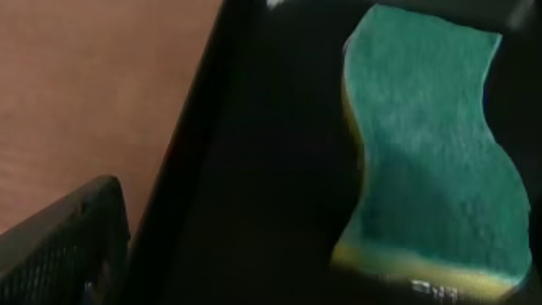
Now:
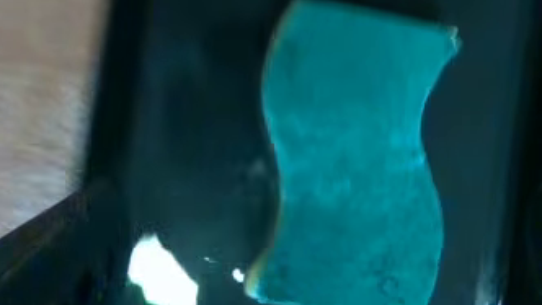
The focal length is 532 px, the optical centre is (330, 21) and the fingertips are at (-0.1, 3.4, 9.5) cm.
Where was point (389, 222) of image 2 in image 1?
[471, 172]
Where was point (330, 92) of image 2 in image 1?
[402, 65]
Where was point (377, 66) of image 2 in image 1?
[438, 51]
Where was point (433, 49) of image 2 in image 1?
[483, 44]
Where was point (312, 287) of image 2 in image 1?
[406, 226]
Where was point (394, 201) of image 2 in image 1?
[472, 155]
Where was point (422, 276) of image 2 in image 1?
[516, 232]
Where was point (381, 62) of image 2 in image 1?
[441, 48]
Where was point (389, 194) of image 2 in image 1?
[466, 149]
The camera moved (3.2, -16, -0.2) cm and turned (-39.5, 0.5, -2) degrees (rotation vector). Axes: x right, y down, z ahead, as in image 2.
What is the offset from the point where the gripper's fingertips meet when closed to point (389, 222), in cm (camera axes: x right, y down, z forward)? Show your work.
Match in image 1: (471, 172)
Lens distortion: small
With the camera's turn undone = (471, 172) rotated by (39.5, -0.5, 2) degrees = (474, -207)
Shift in y = -207 - 222 = -429 px
Pixels from centre = -207 - 21 = -228 px
Depth = (focal length * move down - pixels from centre * move ahead) / shift = (532 * (-16) - (-228) * (-0.2)) / (-429) = (-8512 - 45.6) / (-429) = -8557.6 / (-429) = 19.9 cm
Right of the camera = (x - centre x) * depth / focal length = (389 - 330) * 19.9 / 532 = 2.2 cm
Down from the camera = (y - centre y) * depth / focal length = (222 - 21) * 19.9 / 532 = 7.5 cm
From the fingertips = (right, down, depth) - fingertips = (2.2, 7.5, 19.9) - (-0.1, 3.4, 9.5) = (2.3, 4.1, 10.4) cm
Would closing now pinch that exact spot? no
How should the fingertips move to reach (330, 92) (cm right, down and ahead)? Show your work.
Match in image 1: (402, 65)
Lens distortion: small
With the camera's turn undone = (402, 65) rotated by (39.5, -0.5, 2) degrees = (417, -345)
Shift in y = -345 - 92 = -437 px
Pixels from centre = -345 - 21 = -366 px
Depth = (focal length * move down - pixels from centre * move ahead) / shift = (532 * (-16) - (-366) * (-0.2)) / (-437) = (-8512 - 73.2) / (-437) = -8585.2 / (-437) = 19.6 cm
Right of the camera = (x - centre x) * depth / focal length = (330 - 330) * 19.6 / 532 = 0.0 cm
Down from the camera = (y - centre y) * depth / focal length = (92 - 21) * 19.6 / 532 = 2.6 cm
From the fingertips = (right, down, depth) - fingertips = (0.0, 2.6, 19.6) - (-0.1, 3.4, 9.5) = (0.1, -0.8, 10.1) cm
Would closing now pinch that exact spot? no
